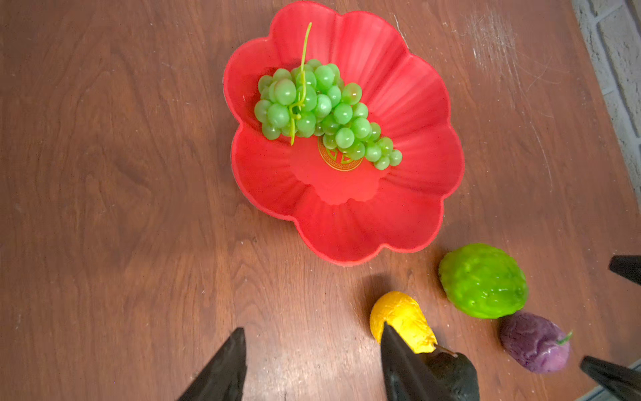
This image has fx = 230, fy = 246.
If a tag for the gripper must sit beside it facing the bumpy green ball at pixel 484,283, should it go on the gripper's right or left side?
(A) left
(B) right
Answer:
B
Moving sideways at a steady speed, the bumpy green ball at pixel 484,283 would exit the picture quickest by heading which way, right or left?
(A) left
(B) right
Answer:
B
